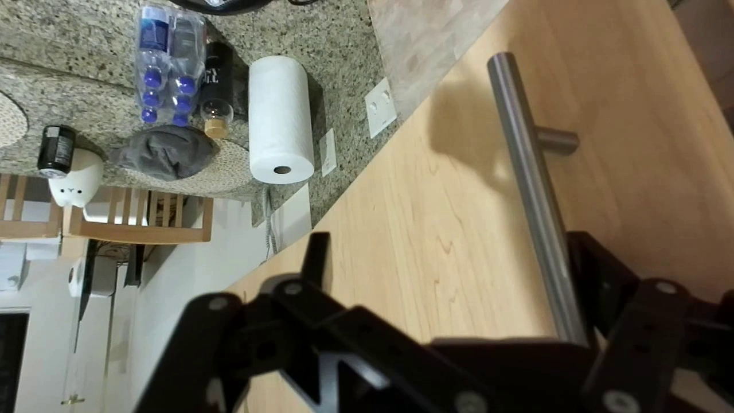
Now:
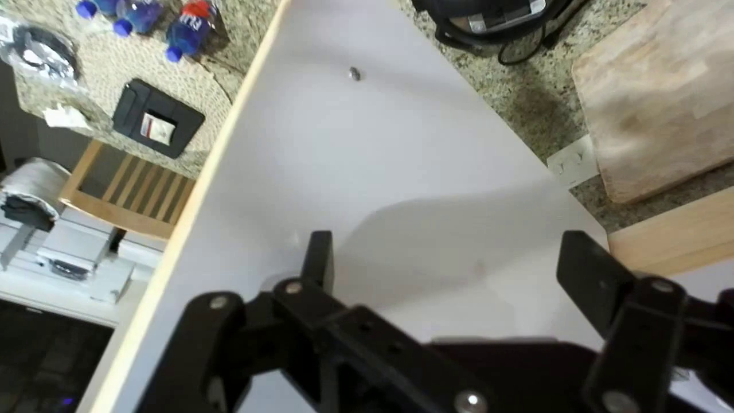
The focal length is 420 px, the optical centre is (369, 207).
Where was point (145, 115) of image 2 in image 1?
out of view
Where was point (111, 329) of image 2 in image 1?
[25, 314]
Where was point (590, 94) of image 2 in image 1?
[383, 31]
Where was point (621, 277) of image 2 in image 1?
on the gripper
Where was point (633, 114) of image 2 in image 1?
[415, 54]
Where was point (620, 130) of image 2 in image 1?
[407, 71]
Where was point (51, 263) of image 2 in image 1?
out of view
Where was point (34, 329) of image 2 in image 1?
out of view
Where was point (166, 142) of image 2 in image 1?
out of view
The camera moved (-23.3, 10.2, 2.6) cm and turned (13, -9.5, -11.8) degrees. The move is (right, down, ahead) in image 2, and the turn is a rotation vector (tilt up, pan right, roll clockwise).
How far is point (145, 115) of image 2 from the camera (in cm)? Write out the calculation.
Same point in image 1: out of view, so can't triangulate
Depth ≈ 107.9 cm
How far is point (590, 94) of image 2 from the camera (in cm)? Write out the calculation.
Same point in image 1: (383, 31)
Lens distortion: small
With the camera's turn undone = (383, 31) rotated by (-13, 9.5, 11.8) degrees = (475, 145)
Shift in x = 475 - 590 = -115 px
Pixels from centre = 475 - 369 = 106 px
Depth = (focal length · move right - pixels from centre · move ahead) / shift = (420 · (-23.3) - 106 · 2.6) / (-115) = (-9786 - 275.6) / (-115) = -10061.6 / (-115) = 87.5 cm
